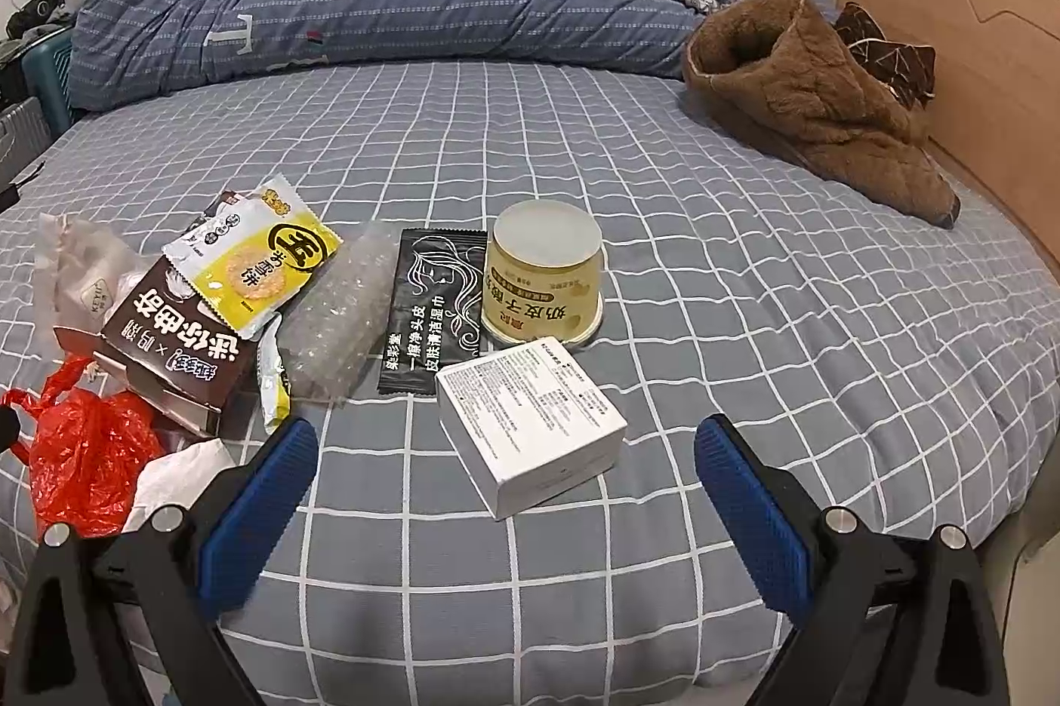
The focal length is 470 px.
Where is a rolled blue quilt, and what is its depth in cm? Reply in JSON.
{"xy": [380, 6], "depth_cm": 72.0}
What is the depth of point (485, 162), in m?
0.493
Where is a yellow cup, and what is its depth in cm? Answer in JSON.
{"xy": [546, 274], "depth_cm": 25.5}
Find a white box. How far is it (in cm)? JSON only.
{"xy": [531, 428], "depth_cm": 20.2}
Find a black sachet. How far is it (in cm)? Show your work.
Position in the image: (432, 308)
Edges: (389, 306), (480, 320)
Apparent span = √((480 - 389)² + (320 - 306)²) = 92 px
Physical span ≈ 5.9 cm
Depth = focal length · physical span / apparent span = 470 · 5.9 / 92 = 30.1 cm
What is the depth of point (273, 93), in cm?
71.2
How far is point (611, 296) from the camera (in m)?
0.334
